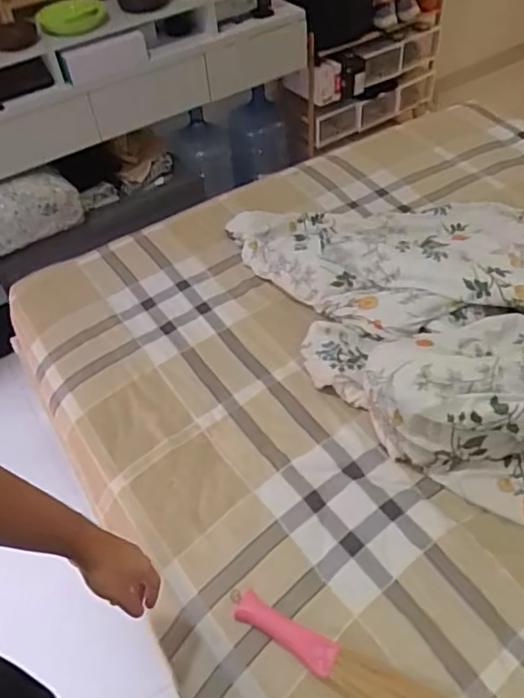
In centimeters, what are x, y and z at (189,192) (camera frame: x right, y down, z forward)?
(-25.5, -54.9, 207.0)

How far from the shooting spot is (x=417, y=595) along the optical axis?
34.93 inches

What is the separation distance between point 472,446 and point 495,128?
45.79 inches

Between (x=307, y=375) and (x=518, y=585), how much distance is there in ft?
1.676

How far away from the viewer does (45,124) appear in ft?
5.481

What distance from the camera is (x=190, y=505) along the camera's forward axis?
1.002 meters

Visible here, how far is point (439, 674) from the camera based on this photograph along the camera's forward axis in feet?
2.658

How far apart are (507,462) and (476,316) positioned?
0.946ft

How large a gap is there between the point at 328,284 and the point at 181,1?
96.3 centimetres

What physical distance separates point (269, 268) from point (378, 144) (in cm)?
59.7

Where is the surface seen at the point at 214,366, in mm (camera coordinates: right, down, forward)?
(-97, 36, 1198)

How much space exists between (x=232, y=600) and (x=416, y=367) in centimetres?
45.8

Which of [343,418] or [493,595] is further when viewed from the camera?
[343,418]

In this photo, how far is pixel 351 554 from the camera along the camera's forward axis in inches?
36.81

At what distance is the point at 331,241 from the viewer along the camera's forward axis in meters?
1.285

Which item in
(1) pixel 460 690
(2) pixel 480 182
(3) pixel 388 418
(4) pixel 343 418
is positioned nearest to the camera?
(1) pixel 460 690

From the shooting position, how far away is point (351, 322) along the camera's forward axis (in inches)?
46.77

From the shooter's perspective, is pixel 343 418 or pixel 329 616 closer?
pixel 329 616

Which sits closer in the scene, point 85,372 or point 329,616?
point 329,616

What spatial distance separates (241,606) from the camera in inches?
34.65

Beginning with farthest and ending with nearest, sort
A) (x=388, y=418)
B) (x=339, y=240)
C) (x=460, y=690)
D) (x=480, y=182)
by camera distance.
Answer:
(x=480, y=182), (x=339, y=240), (x=388, y=418), (x=460, y=690)

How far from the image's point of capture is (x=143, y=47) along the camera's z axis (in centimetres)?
161.4

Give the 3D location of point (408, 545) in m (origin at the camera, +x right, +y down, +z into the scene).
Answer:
(0.234, 0.313, 0.935)
